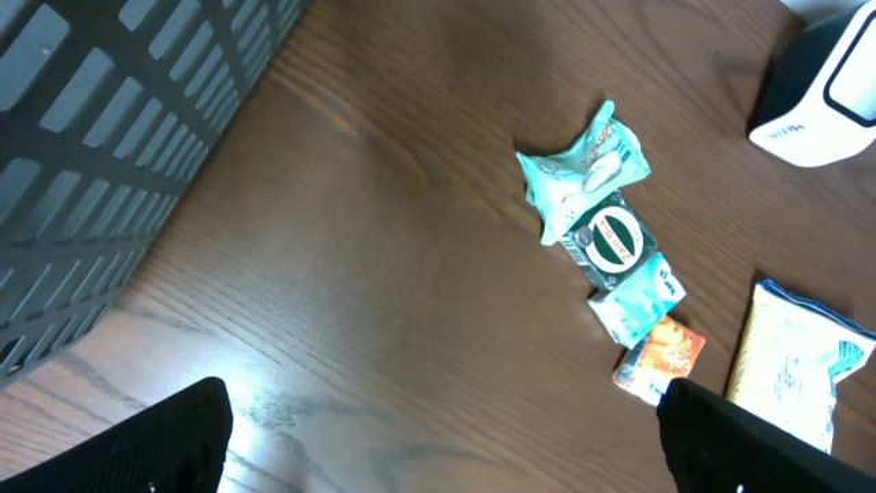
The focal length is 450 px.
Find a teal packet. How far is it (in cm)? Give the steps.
Pixel: (572, 177)
Endpoints: (529, 201), (637, 139)
Size in the image = sqrt((637 - 529)^2 + (201 - 139)^2) = 125 px
Actual size: about 10.6 cm
Distance from the camera = focal length * actual size / size in the image = 450 * 10.6 / 125 = 38.2 cm
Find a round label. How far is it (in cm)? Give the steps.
Pixel: (619, 240)
Endpoints: (614, 207), (614, 273)
Size in the image = 273 - 207 = 66 px
Actual size: about 5.6 cm
Distance from the camera = focal length * actual size / size in the image = 450 * 5.6 / 66 = 38.2 cm
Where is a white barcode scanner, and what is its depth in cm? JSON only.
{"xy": [813, 128], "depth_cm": 39.2}
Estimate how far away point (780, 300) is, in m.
0.431
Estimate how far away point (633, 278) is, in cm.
37.6
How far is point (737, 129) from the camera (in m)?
0.435
